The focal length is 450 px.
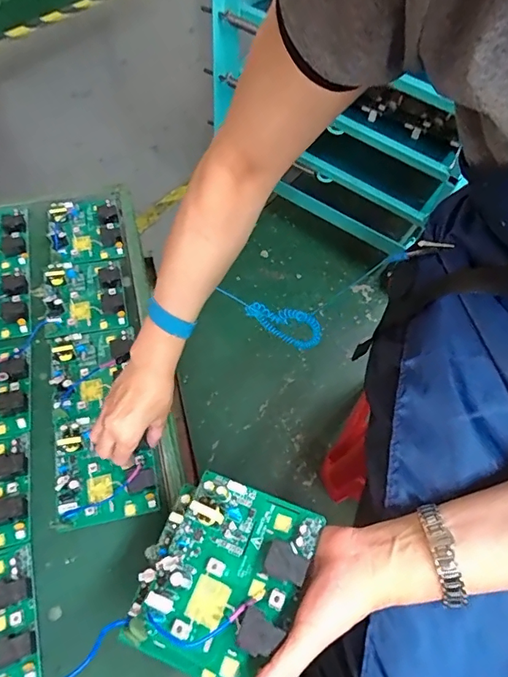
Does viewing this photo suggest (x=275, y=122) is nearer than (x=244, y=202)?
Yes

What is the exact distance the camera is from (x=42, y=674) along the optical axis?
1.450 feet

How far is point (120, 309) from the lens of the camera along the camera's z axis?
0.660m

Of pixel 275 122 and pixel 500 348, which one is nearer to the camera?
pixel 275 122

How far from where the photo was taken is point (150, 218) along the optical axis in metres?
1.244

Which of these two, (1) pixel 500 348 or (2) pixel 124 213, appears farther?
(2) pixel 124 213

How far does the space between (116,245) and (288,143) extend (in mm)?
462

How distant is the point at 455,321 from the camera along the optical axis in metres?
0.368

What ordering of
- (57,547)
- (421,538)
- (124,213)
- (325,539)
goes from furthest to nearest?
(124,213) > (57,547) > (325,539) > (421,538)

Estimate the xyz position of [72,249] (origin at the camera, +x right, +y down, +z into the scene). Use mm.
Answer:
(-295, -145, 727)

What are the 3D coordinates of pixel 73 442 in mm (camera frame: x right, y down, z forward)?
(-218, 125, 539)

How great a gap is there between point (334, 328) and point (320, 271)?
0.567 ft

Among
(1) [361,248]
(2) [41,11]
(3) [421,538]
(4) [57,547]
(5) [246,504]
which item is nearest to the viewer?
(3) [421,538]

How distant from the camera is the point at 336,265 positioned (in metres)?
1.184

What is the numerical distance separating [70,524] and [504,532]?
439mm

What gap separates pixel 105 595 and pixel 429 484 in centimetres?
37.0

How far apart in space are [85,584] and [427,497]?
0.378m

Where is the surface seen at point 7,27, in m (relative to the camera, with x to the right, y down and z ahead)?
(-0.955, -1.204, 1.733)

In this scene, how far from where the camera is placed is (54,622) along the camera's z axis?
465 millimetres

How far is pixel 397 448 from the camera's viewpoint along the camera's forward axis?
377mm

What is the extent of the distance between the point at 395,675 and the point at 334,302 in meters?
0.879

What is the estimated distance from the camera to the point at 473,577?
288 millimetres

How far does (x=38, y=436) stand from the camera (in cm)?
57.3
